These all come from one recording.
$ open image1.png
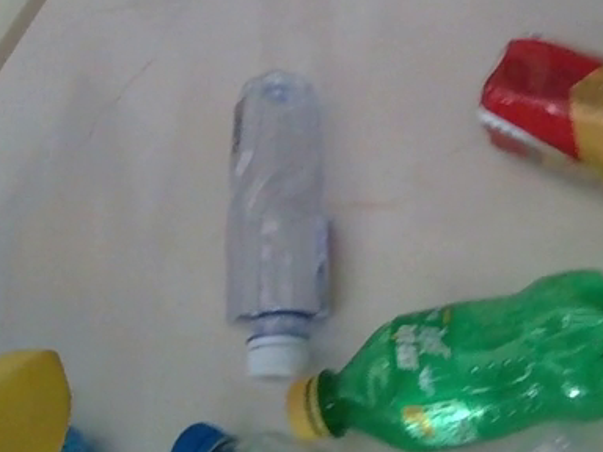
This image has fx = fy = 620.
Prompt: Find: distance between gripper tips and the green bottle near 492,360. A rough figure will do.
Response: Approximately 17 centimeters.

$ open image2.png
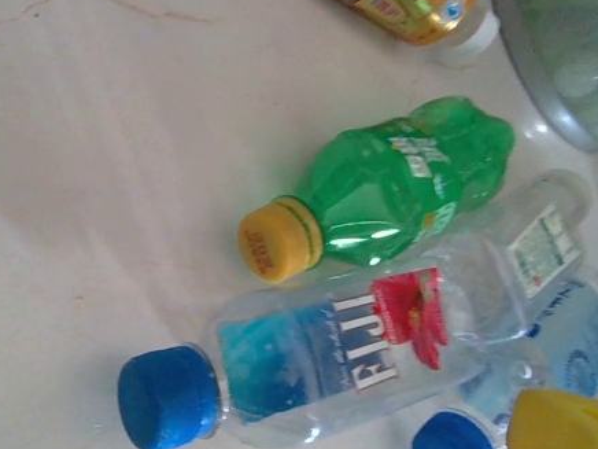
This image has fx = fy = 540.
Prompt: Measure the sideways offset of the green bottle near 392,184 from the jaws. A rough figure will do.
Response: Right by 6 centimeters.

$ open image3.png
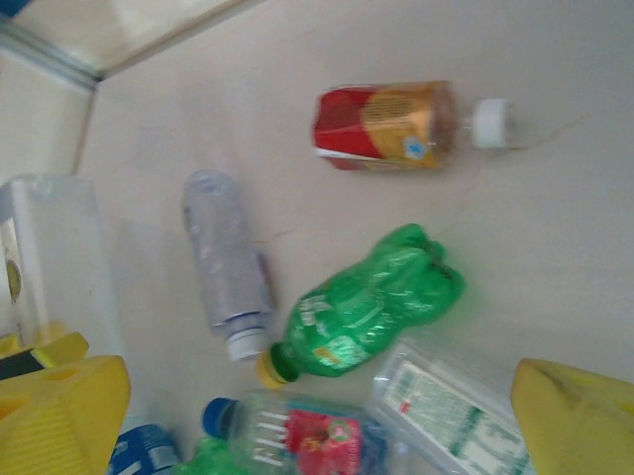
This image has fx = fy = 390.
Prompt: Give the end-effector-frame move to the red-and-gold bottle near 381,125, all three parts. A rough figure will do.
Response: Right by 4 centimeters, up by 2 centimeters and forward by 19 centimeters.

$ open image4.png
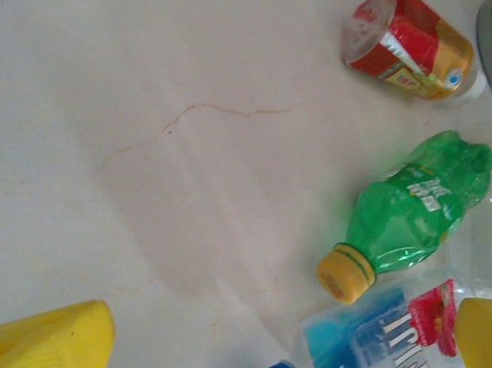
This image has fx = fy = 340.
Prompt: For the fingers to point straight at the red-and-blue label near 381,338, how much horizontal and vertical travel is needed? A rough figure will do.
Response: Right by 5 centimeters and down by 7 centimeters.

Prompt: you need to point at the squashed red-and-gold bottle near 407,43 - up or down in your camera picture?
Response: Up.

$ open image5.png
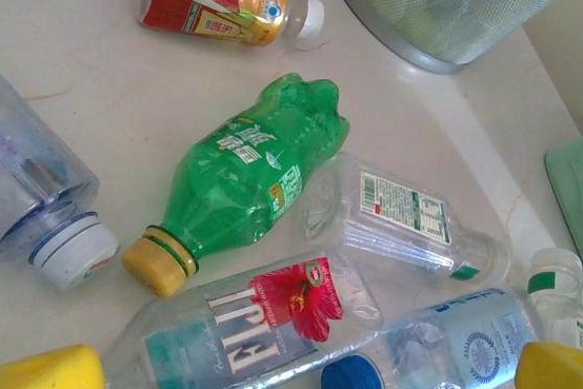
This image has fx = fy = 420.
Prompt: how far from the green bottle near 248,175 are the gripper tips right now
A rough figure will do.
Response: Approximately 13 centimeters.

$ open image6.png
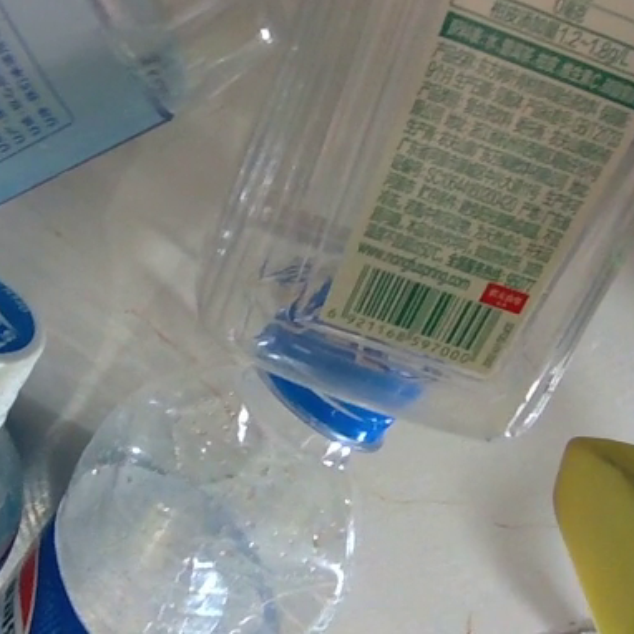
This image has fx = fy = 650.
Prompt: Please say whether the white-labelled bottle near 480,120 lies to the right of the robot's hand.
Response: Yes.

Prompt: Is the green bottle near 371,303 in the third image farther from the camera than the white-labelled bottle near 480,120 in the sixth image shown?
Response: Yes.

